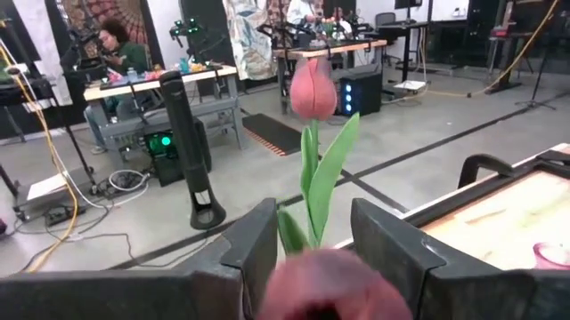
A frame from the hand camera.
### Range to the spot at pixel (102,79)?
267.4 centimeters

